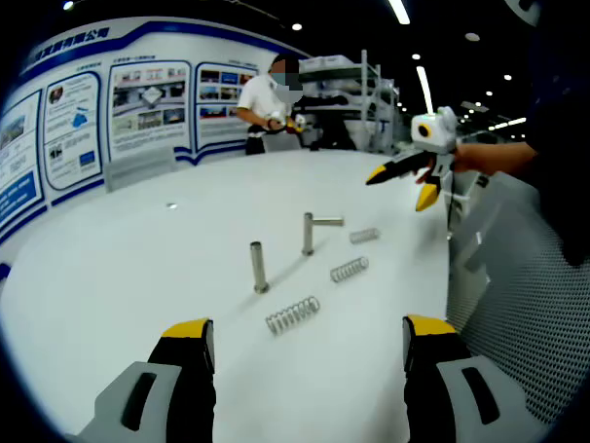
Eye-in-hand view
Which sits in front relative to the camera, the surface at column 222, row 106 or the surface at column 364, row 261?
Looks like the surface at column 364, row 261.
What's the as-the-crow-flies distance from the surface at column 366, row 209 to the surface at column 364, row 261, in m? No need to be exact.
Best guess: 0.20 m.
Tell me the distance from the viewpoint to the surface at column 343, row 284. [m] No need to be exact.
The surface at column 343, row 284 sits about 0.23 m away.
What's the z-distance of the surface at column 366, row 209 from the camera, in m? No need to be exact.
The surface at column 366, row 209 sits about 0.44 m away.
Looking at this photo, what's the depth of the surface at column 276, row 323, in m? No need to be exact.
0.18 m.
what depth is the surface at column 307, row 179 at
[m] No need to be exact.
0.67 m or so.
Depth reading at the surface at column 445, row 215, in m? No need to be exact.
The surface at column 445, row 215 sits about 0.42 m away.
